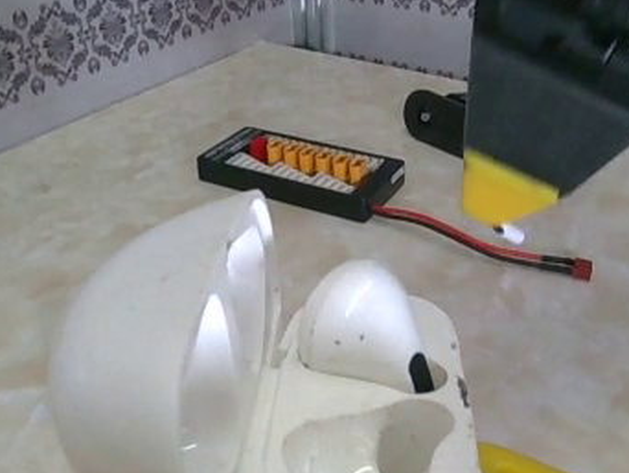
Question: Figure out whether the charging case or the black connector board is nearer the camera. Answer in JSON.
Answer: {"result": "charging case"}

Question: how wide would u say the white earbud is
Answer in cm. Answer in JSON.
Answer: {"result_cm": 1.3}

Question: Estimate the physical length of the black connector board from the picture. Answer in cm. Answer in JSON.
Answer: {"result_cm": 14.8}

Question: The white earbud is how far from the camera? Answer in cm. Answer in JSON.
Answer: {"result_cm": 7.6}

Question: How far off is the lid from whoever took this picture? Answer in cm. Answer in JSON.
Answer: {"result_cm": 5.6}

